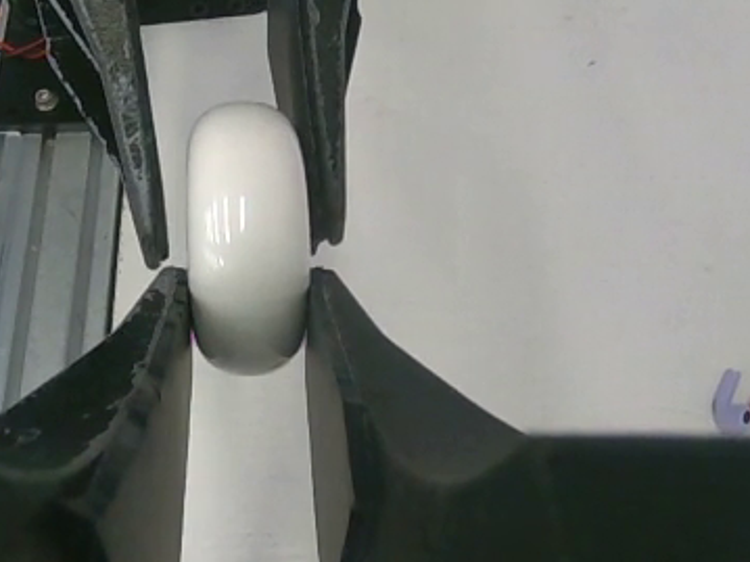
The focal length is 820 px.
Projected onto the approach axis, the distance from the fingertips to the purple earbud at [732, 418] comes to 2.9 in.
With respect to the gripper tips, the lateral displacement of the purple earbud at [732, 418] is 8.7 in to the right.
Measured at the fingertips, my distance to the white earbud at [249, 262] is 0.9 in.
